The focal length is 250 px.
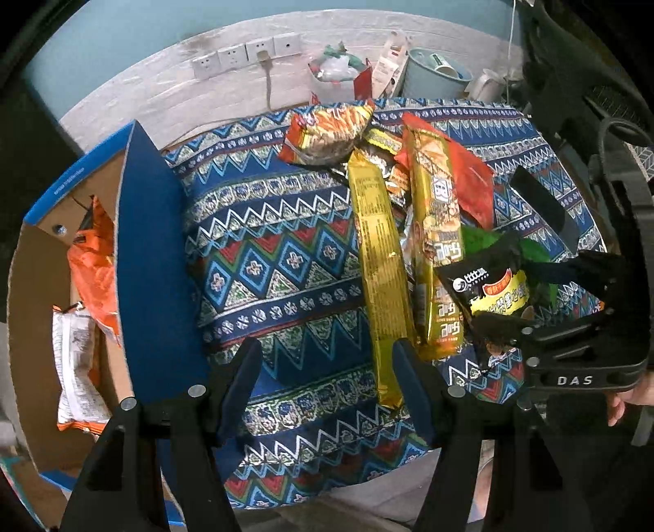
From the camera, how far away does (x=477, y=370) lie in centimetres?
19.0

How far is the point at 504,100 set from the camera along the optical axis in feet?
2.426

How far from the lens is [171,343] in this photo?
0.147 m

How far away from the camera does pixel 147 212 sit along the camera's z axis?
0.529 feet

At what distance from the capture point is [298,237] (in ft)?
0.773

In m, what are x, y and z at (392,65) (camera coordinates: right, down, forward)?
(0.226, -0.707, 0.603)

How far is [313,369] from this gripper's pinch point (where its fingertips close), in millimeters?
74

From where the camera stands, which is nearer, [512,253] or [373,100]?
[512,253]

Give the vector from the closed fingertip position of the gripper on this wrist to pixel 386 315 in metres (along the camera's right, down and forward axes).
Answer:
(0.044, -0.007, 0.042)

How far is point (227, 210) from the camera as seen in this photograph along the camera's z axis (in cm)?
22.8

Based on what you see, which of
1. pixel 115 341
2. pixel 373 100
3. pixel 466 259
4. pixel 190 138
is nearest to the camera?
pixel 466 259

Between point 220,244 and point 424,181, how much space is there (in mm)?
193

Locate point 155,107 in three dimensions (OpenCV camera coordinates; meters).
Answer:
(-0.562, -0.555, 0.545)

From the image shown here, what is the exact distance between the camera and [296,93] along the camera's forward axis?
735 mm

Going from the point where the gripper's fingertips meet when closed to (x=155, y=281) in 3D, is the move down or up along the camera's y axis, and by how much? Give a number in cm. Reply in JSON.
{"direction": "up", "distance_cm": 3.0}

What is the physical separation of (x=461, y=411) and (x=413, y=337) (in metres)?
0.109

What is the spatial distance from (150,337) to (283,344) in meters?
0.104

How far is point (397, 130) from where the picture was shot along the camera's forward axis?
29.2 centimetres

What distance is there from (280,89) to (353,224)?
2.534 ft

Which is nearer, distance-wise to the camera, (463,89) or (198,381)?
(198,381)

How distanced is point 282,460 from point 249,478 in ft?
0.153

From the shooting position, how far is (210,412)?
67mm

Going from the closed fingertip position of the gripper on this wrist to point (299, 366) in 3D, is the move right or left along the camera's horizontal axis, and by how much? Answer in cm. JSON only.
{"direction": "left", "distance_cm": 2.1}

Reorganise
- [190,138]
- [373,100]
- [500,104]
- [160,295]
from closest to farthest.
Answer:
[160,295] → [373,100] → [500,104] → [190,138]

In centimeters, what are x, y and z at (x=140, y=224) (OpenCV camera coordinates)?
(-13.8, -3.8, 14.7)

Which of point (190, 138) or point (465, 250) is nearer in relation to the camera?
point (465, 250)

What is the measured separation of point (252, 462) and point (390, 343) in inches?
6.25
